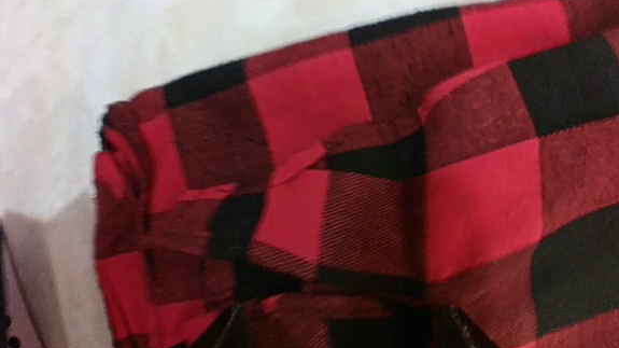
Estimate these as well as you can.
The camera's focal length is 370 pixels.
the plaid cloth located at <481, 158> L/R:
right
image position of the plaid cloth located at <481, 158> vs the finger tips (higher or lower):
higher
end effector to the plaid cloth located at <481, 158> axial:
32 mm
